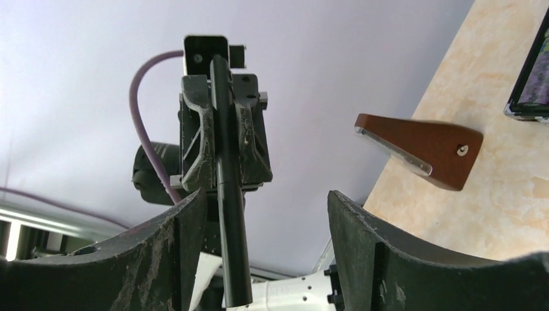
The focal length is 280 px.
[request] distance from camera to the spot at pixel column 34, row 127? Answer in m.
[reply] 0.626 metres
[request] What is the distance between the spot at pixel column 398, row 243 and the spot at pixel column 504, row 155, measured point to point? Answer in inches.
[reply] 18.1 inches
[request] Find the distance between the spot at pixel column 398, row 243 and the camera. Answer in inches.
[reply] 3.2 inches
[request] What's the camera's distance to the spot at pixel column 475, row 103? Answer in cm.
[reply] 49.5 centimetres
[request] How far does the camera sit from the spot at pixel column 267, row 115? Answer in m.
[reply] 0.669 metres
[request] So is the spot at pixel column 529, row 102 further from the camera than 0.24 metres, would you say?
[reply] yes
